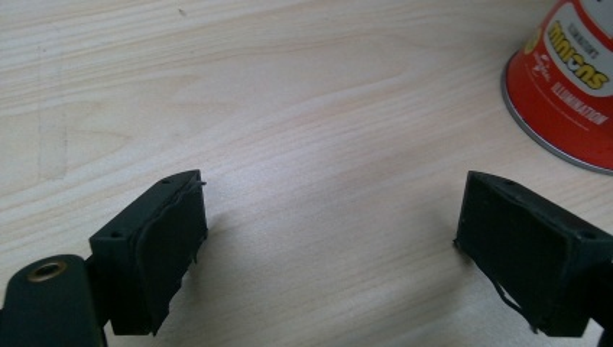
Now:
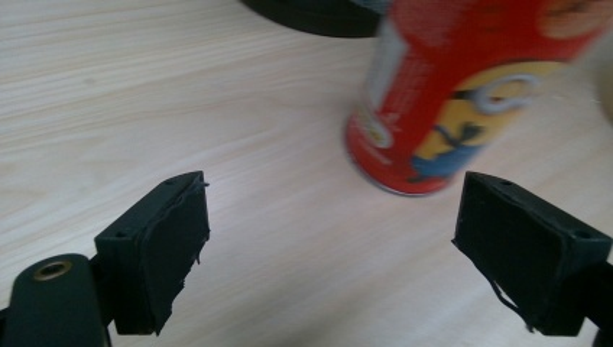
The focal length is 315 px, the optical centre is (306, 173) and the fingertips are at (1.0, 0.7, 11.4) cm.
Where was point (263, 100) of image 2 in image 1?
[391, 38]
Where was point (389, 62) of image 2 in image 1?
out of view
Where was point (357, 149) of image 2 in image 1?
[530, 103]
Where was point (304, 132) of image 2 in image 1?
[447, 80]
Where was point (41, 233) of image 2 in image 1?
[131, 183]
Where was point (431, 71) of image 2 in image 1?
out of view
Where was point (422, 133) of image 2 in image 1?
out of view
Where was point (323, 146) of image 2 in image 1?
[475, 99]
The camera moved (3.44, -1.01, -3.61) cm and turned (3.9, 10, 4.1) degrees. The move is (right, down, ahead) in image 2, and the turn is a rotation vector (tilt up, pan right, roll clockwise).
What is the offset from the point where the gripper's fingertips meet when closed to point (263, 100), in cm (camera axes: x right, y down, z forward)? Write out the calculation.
In image 1: (391, 38)
Lens distortion: small
Corrected for the turn = (391, 38) rotated by (-3.9, -10, -4.1) degrees = (324, 63)
Parallax in x = 324 − 263 = 61 px
Pixels from centre = 324 − 306 = 18 px
Depth = (focal length × move right − pixels from centre × move ahead) ÷ parallax = (315 × 3.44 − 18 × (-3.61)) ÷ 61 = (1083.6 − (-64.98)) ÷ 61 = 1148.58 ÷ 61 = 18.8 cm
Right of the camera = (x − centre x) × depth ÷ focal length = (263 − 306) × 18.8 ÷ 315 = -2.6 cm
Down from the camera = (y − centre y) × depth ÷ focal length = (100 − 173) × 18.8 ÷ 315 = -4.4 cm
Offset = (right, down, depth) − fingertips = (-2.6, -4.4, 18.8) − (1.0, 0.7, 11.4) = (-3.6, -5.1, 7.4) cm
Between the fingers? no
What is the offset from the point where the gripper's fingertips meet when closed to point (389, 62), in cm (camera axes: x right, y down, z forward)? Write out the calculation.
In image 1: out of view, so can't triangulate
Depth by eye ≈ 12.3 cm
Right of the camera = (x − centre x) × depth ÷ focal length = (389 − 306) × 12.3 ÷ 315 = 3.2 cm
Down from the camera = (y − centre y) × depth ÷ focal length = (62 − 173) × 12.3 ÷ 315 = -4.3 cm
Offset = (right, down, depth) − fingertips = (3.2, -4.3, 12.3) − (1.0, 0.7, 11.4) = (2.2, -5.0, 0.9) cm
Between the fingers? no
